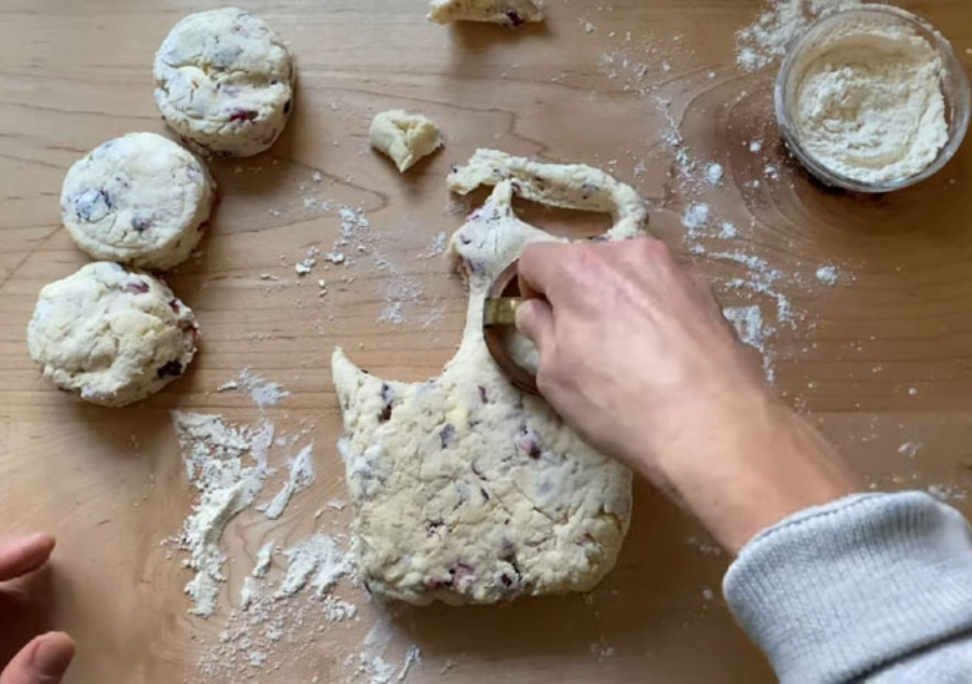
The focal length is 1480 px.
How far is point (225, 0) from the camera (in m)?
0.764
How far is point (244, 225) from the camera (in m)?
0.743
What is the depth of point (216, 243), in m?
0.742
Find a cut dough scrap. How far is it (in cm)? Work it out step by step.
Location: (479, 449)
Edge pixels: (457, 600), (523, 161)
Size in pixels = √((523 − 457)² + (600 − 161)²) = 444 px
Physical size ≈ 20.5 cm
Depth = focal length × physical size ÷ size in pixels = 1480 × 20.5 ÷ 444 = 68.3 cm
